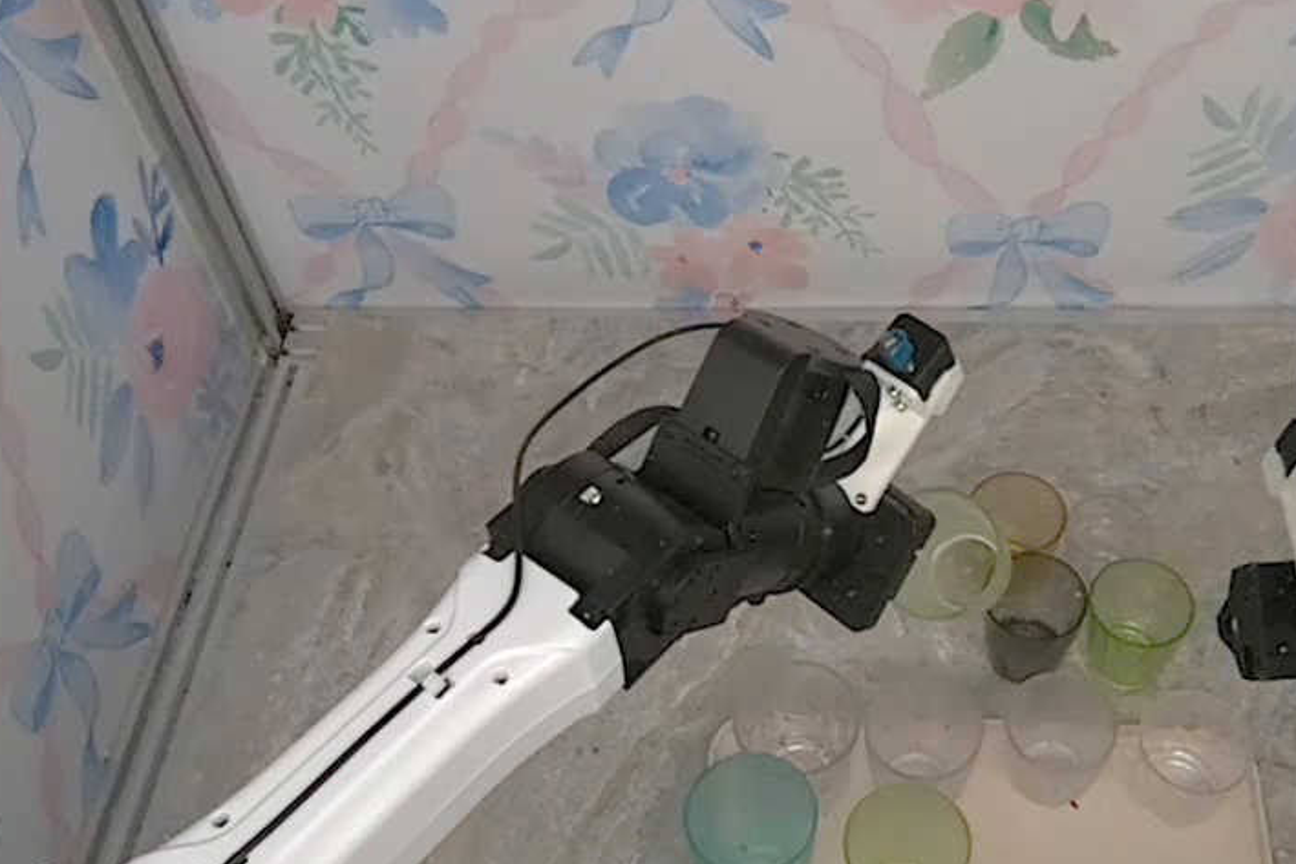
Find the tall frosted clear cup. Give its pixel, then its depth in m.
(925, 722), 0.936 m
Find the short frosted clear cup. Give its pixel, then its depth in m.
(1059, 729), 0.949 m
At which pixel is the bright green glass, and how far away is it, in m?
(1126, 621), 1.029 m
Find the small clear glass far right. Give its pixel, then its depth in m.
(1190, 748), 0.947 m
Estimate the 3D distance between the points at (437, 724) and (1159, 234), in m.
0.916
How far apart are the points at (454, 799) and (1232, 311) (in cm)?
98.7
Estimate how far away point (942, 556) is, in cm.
82.8
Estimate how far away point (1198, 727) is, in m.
0.937
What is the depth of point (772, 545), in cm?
60.6
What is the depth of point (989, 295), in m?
1.280
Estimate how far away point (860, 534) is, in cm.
67.3
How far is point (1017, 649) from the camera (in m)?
1.014
